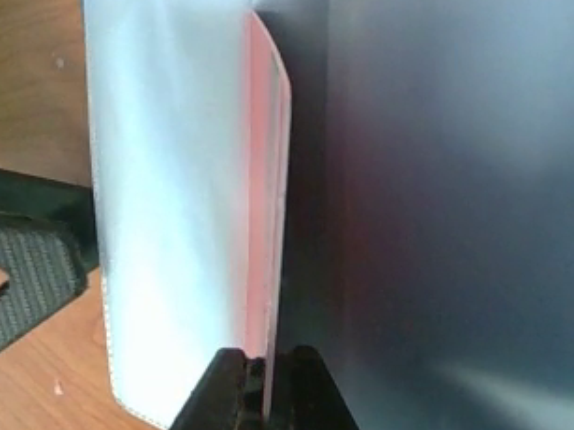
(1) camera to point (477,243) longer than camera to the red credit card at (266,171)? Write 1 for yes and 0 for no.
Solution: 0
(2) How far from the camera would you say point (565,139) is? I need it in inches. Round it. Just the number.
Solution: 3
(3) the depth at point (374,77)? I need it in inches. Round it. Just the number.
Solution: 4
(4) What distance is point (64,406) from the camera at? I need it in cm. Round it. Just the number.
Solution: 25
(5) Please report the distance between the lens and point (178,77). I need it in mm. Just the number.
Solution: 125
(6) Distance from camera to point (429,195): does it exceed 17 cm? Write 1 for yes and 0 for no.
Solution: 0
